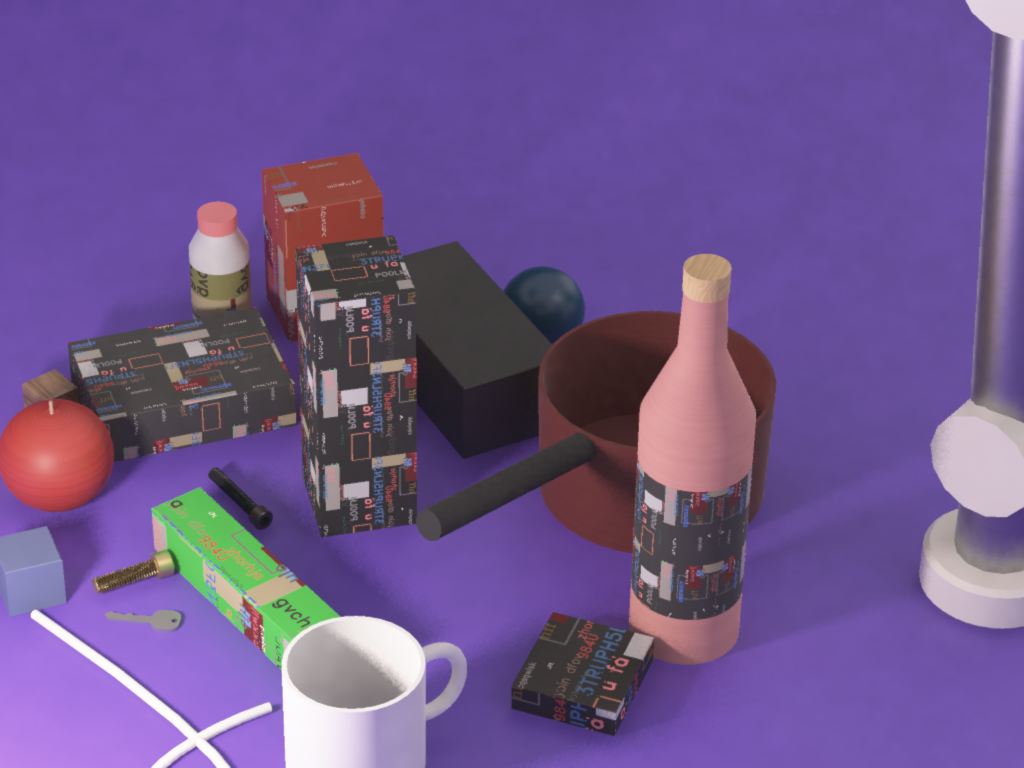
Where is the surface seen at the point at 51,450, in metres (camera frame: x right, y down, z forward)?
(-0.324, 0.047, 2.116)

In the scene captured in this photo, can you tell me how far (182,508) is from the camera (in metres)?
2.110

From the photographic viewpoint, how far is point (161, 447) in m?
2.219

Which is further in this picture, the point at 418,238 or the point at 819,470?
the point at 418,238

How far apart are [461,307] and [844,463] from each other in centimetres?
31.0

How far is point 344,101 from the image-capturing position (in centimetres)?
262.9

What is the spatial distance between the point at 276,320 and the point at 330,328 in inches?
12.89

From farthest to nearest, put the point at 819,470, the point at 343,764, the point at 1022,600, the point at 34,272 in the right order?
the point at 34,272
the point at 819,470
the point at 1022,600
the point at 343,764

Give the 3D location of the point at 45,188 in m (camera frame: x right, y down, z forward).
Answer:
(-0.389, -0.163, 2.509)

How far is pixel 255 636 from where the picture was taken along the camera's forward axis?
2046mm

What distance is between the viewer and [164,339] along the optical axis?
7.442 feet

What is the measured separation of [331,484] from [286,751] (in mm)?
246

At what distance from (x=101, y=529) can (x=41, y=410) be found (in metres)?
0.095

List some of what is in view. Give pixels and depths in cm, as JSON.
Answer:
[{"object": "box", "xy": [582, 673], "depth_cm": 200.2}]

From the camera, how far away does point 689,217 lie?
248.9cm

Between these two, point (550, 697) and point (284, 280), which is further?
point (284, 280)

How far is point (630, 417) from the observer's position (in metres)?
2.260

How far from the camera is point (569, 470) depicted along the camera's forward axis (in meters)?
2.077
